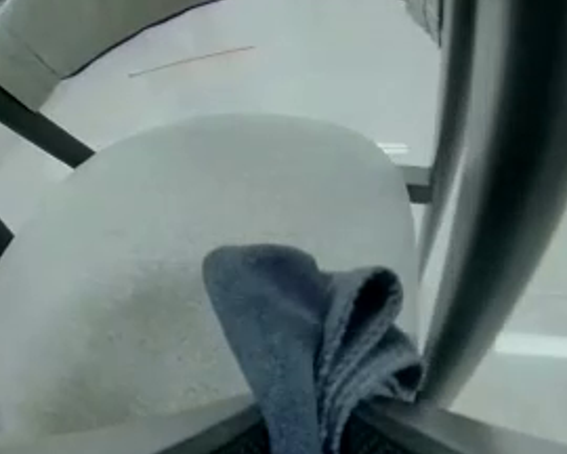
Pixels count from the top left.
Camera-wise, the spot at pixel [397, 150] or the spot at pixel [307, 93], which is closer?

the spot at pixel [397, 150]

What's the 3D distance the spot at pixel [393, 64] to the spot at pixel [397, 150]?

18.8 inches

distance camera the spot at pixel [412, 83]

39.3 inches

please estimate depth for the spot at pixel [334, 116]

39.8 inches

distance from camera to the spot at pixel [404, 74]?

40.8 inches

How far is the spot at pixel [393, 64] from where the picture was taken?

42.9 inches

Depth of the spot at pixel [166, 36] from the viewer?

79.4 inches

